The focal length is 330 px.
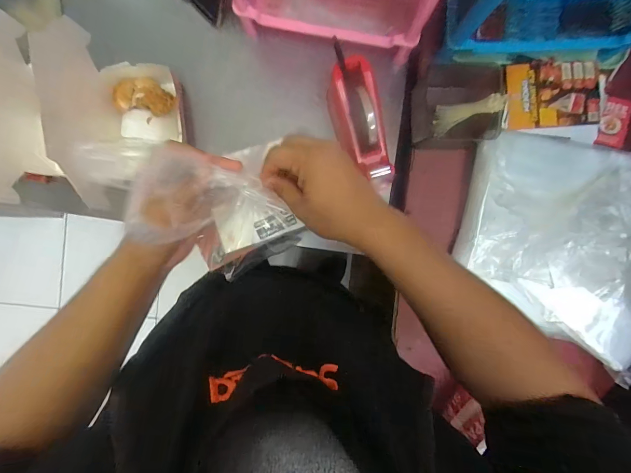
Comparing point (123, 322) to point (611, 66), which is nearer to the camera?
point (123, 322)

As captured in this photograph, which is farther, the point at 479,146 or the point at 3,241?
the point at 3,241

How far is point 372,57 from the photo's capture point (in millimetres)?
596

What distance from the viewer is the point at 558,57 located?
0.53 meters

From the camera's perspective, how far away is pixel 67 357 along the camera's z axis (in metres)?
0.30

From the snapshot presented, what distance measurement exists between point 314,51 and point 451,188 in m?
0.33

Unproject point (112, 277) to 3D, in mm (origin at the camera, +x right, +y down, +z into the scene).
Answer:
(-191, 39, 309)

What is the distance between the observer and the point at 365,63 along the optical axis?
1.600 feet

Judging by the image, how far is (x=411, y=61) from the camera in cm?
58.0

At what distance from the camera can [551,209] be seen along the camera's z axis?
0.49m

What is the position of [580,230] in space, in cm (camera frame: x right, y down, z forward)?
(37.1, -0.8, 46.0)

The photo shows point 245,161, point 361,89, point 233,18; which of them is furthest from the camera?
point 233,18

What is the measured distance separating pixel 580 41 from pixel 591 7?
0.05 metres

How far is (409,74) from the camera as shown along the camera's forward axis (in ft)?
1.92

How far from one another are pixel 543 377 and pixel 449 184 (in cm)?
37.4

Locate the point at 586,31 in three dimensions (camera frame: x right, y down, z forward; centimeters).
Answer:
(43.8, -33.0, 53.0)

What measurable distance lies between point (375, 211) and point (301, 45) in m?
0.43

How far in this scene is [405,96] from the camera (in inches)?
23.23

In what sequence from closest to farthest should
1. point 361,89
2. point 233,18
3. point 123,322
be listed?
1. point 123,322
2. point 361,89
3. point 233,18

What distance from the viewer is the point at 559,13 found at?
51.6 cm

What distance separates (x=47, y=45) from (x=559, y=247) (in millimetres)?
800

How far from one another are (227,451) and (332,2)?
0.65m

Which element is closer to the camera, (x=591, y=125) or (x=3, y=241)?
(x=591, y=125)
